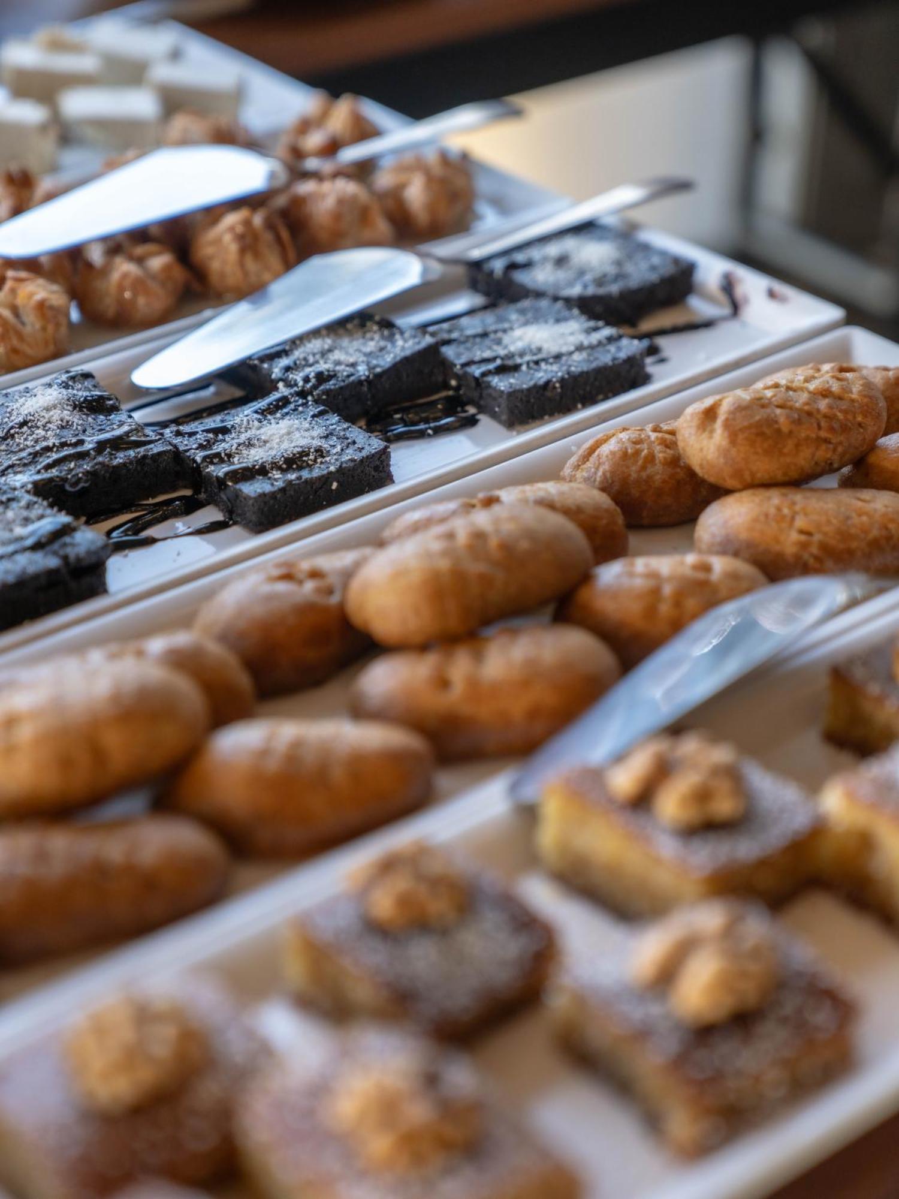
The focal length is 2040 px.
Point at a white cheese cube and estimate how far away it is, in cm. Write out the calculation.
Pixel: (111, 116)
Edges: (59, 108), (160, 122)
Size in the image = sqrt((160 - 59)^2 + (122 - 108)^2) = 102 px
True size: about 4.4 cm
Depth = focal length * true size / size in the image = 2040 * 4.4 / 102 = 88.0 cm
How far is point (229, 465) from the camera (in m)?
0.64
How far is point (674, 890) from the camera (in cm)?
47.5
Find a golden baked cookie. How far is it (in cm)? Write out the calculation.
Pixel: (302, 780)
Edges: (168, 795), (431, 766)
Size in the image = sqrt((431 - 168)^2 + (795 - 766)^2) = 265 px
True size: about 6.5 cm
Depth = focal length * true size / size in the image = 2040 * 6.5 / 265 = 50.0 cm
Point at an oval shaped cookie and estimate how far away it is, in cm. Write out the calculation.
Pixel: (489, 689)
Edges: (350, 704), (618, 672)
Size in the image = sqrt((618 - 350)^2 + (704 - 672)^2) = 270 px
True size: about 6.9 cm
Depth = focal length * true size / size in the image = 2040 * 6.9 / 270 = 52.1 cm
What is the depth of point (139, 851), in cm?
48.0
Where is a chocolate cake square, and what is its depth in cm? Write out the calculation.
Pixel: (280, 460)
Edges: (172, 443), (388, 463)
Size in the image = sqrt((388 - 172)^2 + (463 - 443)^2) = 217 px
True size: about 6.8 cm
Depth = focal length * true size / size in the image = 2040 * 6.8 / 217 = 63.9 cm
